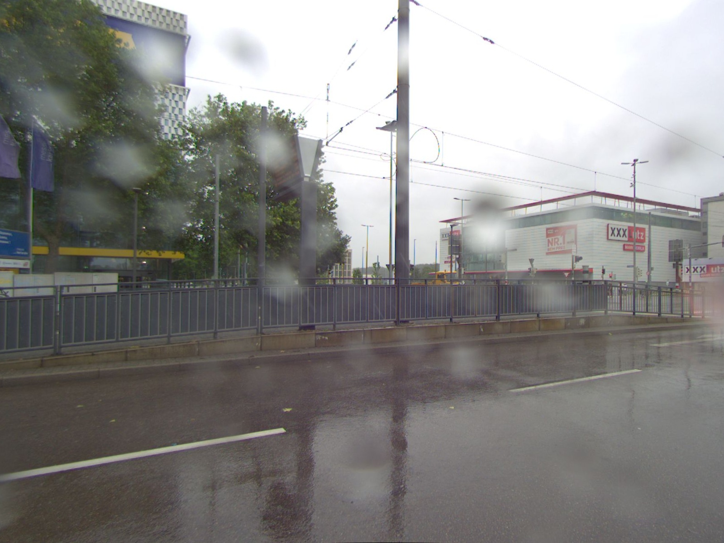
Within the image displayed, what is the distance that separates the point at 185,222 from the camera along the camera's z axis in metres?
36.4

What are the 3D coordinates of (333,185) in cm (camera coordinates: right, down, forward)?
(-253, -750, 4098)

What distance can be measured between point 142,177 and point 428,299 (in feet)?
87.4

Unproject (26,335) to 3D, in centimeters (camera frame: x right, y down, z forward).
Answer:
(-460, 84, 645)

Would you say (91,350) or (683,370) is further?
(683,370)

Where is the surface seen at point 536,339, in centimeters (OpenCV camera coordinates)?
(397, 148, 988)

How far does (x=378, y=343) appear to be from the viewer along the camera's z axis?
8.37 meters

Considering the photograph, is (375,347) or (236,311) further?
(375,347)

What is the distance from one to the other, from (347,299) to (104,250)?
159 ft

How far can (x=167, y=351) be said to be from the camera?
7152 mm

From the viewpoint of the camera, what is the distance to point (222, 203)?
36484mm

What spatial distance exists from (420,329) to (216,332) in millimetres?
4006

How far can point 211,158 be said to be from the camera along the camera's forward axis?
7718mm

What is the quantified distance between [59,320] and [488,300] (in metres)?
8.23

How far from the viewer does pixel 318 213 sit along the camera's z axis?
39.7m

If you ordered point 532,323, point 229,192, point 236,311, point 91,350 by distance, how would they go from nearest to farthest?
point 91,350
point 236,311
point 532,323
point 229,192

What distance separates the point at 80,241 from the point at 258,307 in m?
49.9

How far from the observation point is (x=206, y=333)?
761 cm

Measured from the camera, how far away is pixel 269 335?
310 inches

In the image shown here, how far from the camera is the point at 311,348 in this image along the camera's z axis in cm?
805

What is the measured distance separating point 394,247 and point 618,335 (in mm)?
7829

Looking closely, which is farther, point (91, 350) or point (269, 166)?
point (269, 166)

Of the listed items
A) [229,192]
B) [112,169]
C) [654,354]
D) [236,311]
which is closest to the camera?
[236,311]
